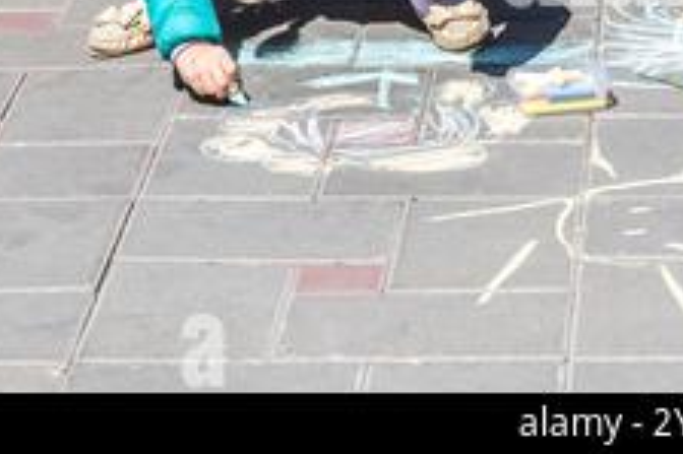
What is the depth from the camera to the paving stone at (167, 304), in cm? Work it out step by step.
Edge pixels: (95, 313), (273, 313)
True size across the line of sight ~ 25.6 cm
Apparent size = 273 - 95 = 178 px
Focal length ~ 3950 px
Distance = focal length * true size / apparent size = 3950 * 25.6 / 178 = 568.1 cm
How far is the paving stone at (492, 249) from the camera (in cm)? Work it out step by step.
Edge pixels: (397, 265), (562, 244)
True size across the line of sight ~ 24.8 cm
Apparent size = sqrt((562 - 397)**2 + (265 - 244)**2) = 166 px
Distance = focal length * true size / apparent size = 3950 * 24.8 / 166 = 590.1 cm
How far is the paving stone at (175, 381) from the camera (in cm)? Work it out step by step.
Edge pixels: (71, 379), (355, 377)
True size across the line of sight ~ 38.6 cm
Apparent size = sqrt((355 - 71)**2 + (379 - 377)**2) = 284 px
Distance = focal length * true size / apparent size = 3950 * 38.6 / 284 = 536.9 cm
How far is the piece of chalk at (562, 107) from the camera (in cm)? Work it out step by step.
Edge pixels: (521, 109), (615, 102)
True size across the line of sight ~ 15.7 cm
Apparent size = sqrt((615 - 521)**2 + (109 - 102)**2) = 94 px
Distance = focal length * true size / apparent size = 3950 * 15.7 / 94 = 659.7 cm
